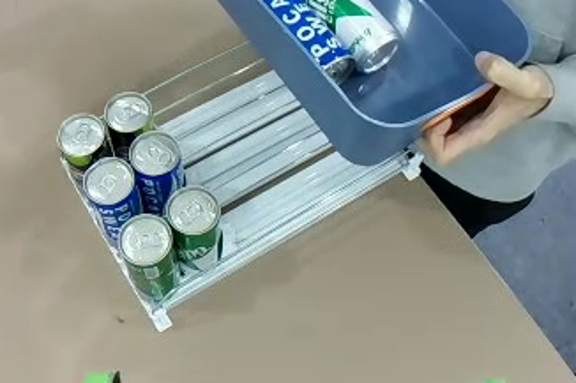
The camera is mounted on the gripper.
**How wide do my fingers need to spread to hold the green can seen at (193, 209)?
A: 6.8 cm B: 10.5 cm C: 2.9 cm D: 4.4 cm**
D

